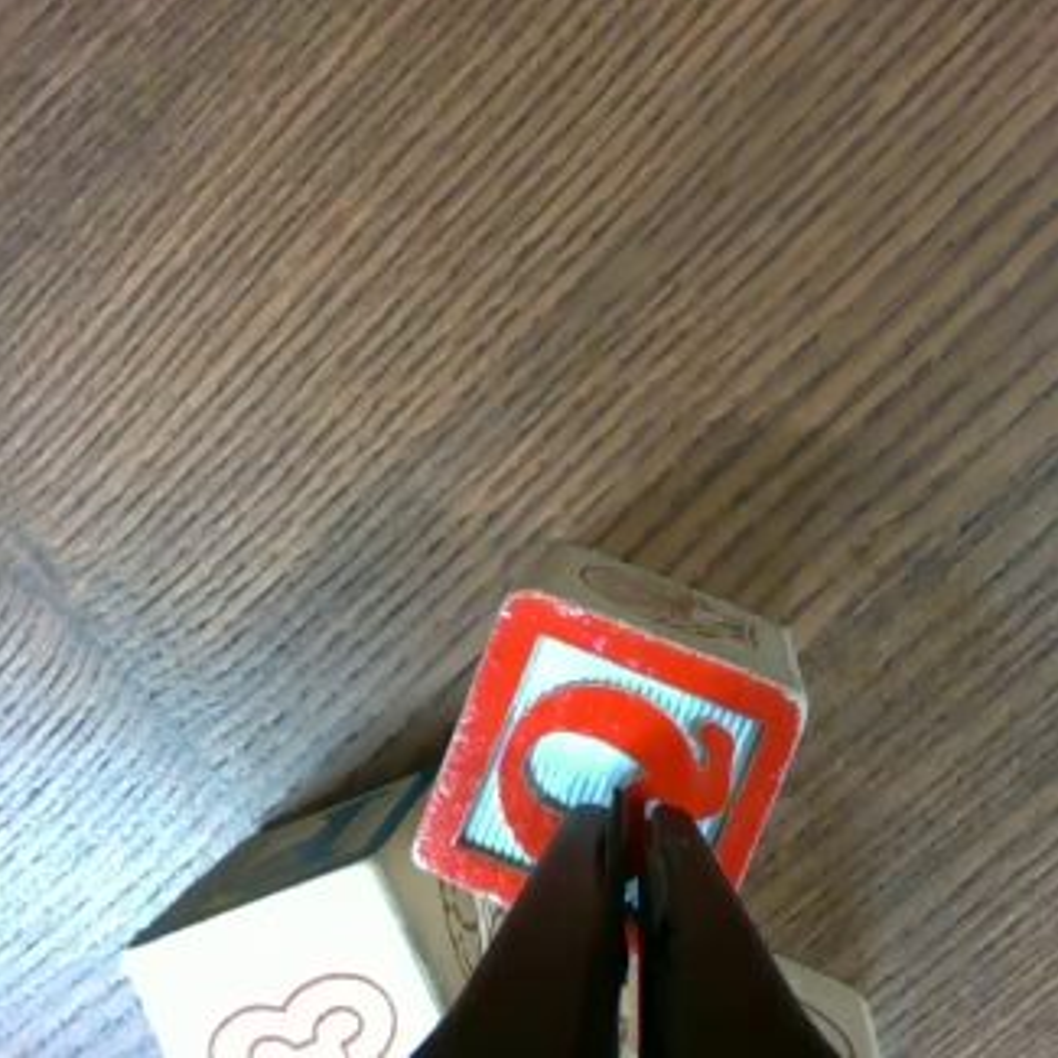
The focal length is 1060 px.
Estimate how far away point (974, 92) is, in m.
0.12
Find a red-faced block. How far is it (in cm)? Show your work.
Pixel: (639, 685)
Edges: (471, 697), (769, 809)
Span in the image = sqrt((769 - 471)**2 + (809 - 697)**2) = 318 px
True span ~ 2.9 cm
Depth = focal length * true span / span in the image = 1060 * 2.9 / 318 = 9.7 cm
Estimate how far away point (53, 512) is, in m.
0.13
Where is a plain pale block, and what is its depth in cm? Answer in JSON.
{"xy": [307, 958], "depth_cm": 10.2}
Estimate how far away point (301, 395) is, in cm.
12.9
